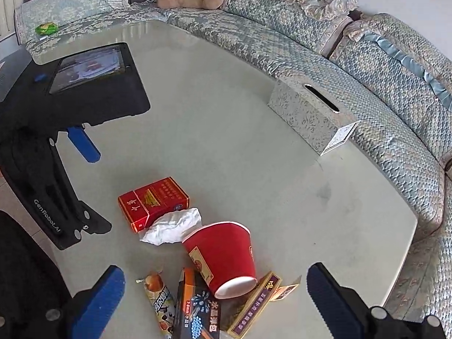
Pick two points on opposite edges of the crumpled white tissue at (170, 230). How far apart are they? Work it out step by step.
True span ≈ 4.0 cm
Opposite edges: (168, 213), (173, 243)
Span in pixels = √((173 − 168)² + (243 − 213)²) = 30 px
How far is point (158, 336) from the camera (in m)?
0.24
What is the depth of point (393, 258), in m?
0.35
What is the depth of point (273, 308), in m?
0.28
